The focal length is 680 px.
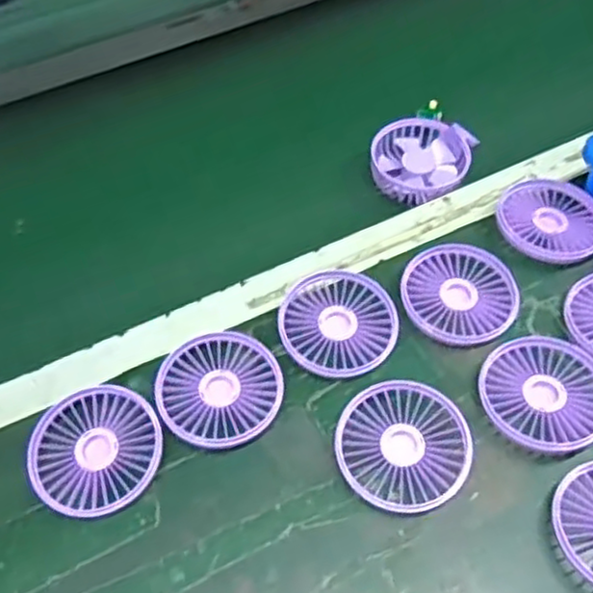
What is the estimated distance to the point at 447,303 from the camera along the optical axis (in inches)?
20.76

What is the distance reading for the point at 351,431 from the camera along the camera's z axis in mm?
468

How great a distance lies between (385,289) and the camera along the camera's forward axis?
54.0 cm

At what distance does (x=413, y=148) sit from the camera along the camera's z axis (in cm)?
65.2

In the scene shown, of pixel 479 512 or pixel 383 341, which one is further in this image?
pixel 383 341

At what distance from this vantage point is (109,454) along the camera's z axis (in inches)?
17.99

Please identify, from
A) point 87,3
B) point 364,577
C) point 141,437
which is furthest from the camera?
point 87,3

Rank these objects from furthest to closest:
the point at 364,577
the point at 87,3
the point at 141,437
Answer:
1. the point at 87,3
2. the point at 141,437
3. the point at 364,577

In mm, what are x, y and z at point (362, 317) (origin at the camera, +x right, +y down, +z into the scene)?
(50, 16, 522)

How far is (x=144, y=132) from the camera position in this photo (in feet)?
3.081

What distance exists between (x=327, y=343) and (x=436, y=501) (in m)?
0.135

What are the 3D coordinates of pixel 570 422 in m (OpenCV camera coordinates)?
(0.187, 0.086, 0.469)

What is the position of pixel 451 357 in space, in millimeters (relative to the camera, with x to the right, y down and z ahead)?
(115, 46, 511)

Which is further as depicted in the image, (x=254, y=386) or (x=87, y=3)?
(x=87, y=3)

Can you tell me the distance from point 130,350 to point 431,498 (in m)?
0.244

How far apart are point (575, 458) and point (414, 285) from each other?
0.551ft

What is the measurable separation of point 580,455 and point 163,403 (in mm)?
291

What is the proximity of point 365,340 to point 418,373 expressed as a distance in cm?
4.5

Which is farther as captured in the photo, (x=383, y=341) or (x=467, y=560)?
(x=383, y=341)

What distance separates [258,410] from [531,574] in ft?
0.665

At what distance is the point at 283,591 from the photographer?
0.416 metres

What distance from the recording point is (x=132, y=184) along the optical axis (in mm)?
946

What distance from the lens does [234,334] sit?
509 millimetres
